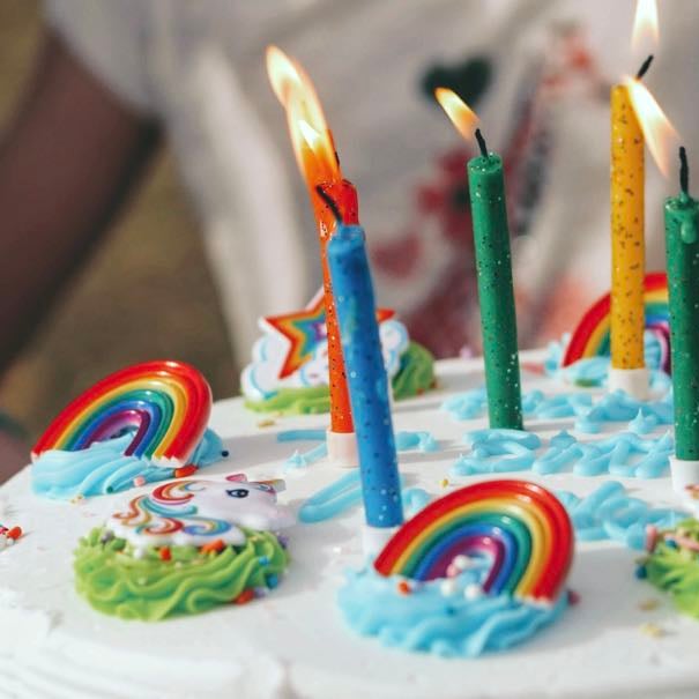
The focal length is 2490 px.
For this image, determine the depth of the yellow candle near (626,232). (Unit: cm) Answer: 59.0
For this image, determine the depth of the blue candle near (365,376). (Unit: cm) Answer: 48.7
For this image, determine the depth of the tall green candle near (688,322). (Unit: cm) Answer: 51.5
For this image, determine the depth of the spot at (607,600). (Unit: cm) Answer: 48.3
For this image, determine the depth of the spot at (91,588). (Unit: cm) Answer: 49.4
